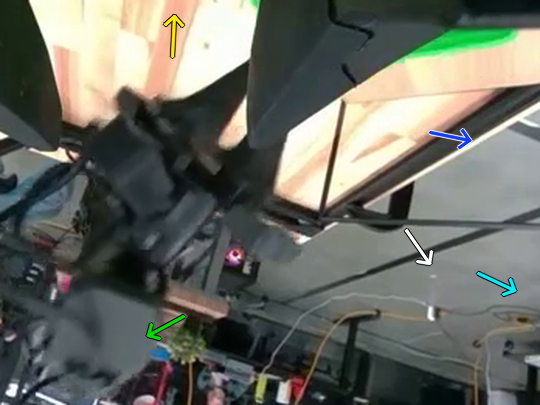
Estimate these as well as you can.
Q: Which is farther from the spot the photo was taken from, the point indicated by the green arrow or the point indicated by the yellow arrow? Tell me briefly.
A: It's the point indicated by the yellow arrow.
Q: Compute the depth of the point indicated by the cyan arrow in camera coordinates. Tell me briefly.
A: It's roughly 10.9 ft from the lens.
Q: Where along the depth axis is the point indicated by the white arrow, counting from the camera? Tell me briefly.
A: 10.5 ft, roughly.
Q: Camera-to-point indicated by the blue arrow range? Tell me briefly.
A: Roughly 2.0 ft from the viewpoint.
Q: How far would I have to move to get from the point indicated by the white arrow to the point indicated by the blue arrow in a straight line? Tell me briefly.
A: I get 9.0 ft.
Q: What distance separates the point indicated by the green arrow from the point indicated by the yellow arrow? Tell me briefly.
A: Somewhere around 1.2 ft.
